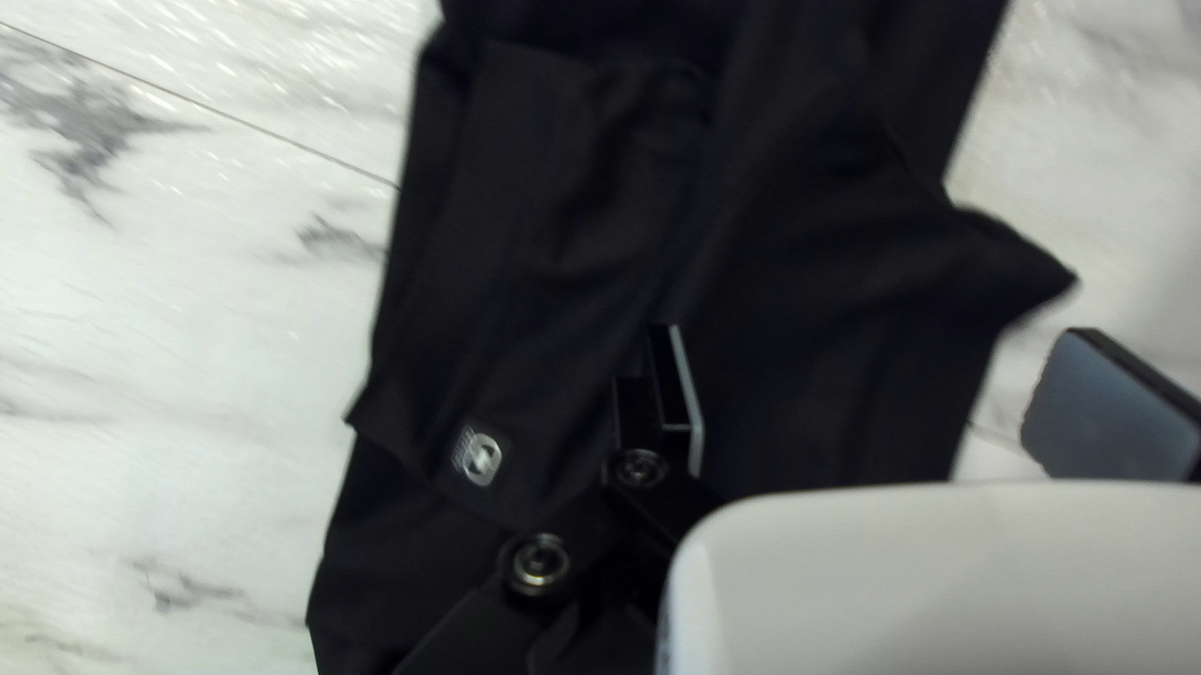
<question>How wide is the small badge at (477,449) from the gripper's point of view (inches)? Just the number.</question>
<answer>0.7</answer>
<question>depth from camera for the small badge at (477,449)
(Unit: inches) Just the number.</question>
<answer>9.7</answer>
